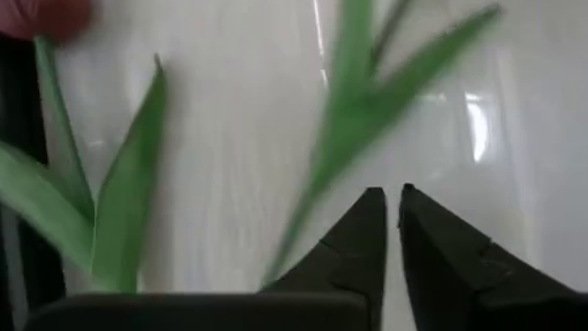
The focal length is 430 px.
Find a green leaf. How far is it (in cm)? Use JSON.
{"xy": [125, 193], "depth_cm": 16.2}
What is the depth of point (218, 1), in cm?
17.3
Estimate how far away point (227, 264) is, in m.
0.171
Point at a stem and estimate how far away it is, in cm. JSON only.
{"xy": [67, 166], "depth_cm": 16.4}
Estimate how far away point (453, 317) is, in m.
0.065
